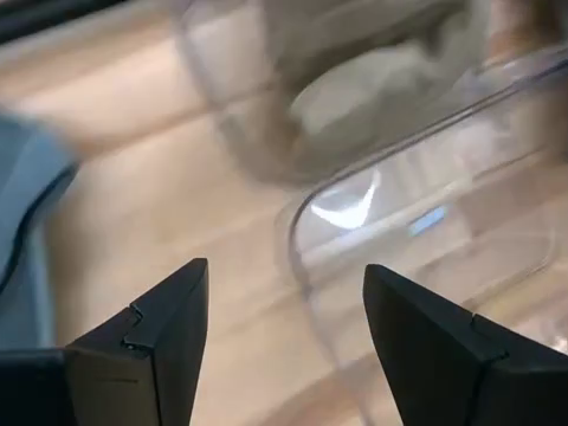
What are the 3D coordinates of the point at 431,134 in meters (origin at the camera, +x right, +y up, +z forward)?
(0.122, 0.065, 0.323)

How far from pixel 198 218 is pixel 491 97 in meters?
0.268

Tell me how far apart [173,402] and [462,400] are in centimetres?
5.2

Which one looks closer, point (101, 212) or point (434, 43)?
point (434, 43)

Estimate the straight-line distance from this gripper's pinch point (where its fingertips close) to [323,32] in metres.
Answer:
0.182

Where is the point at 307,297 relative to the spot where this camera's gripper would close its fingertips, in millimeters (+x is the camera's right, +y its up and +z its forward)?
(13, -46, 189)

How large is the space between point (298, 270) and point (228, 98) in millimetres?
141

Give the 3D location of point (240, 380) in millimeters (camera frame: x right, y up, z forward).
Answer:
(-33, -127, 287)

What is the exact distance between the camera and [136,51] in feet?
0.896

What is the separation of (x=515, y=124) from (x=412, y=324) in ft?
1.068

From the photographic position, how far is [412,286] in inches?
3.58

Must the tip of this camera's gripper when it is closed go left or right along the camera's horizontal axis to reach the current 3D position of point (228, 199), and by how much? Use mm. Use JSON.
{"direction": "left", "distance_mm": 47}

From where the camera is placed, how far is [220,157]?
0.939ft

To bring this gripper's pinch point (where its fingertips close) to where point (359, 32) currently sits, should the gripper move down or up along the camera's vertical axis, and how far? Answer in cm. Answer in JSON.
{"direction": "up", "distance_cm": 12.7}

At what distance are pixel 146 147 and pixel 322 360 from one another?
211 millimetres

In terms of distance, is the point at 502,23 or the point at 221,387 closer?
the point at 221,387

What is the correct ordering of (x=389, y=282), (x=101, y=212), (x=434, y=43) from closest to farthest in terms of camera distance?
1. (x=389, y=282)
2. (x=434, y=43)
3. (x=101, y=212)

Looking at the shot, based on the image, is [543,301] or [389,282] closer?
[389,282]

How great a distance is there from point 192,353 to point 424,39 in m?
0.223

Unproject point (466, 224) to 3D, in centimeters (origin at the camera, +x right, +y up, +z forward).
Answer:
(15.4, -1.0, 33.0)

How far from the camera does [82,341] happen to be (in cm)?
5.9

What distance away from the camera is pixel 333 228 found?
30.5 cm

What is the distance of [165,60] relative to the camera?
27.8cm

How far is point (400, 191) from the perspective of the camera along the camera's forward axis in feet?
1.041

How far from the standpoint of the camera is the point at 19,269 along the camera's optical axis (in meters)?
0.241

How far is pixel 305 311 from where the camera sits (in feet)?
0.980

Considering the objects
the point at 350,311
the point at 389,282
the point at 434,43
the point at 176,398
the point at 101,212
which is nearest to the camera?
the point at 176,398
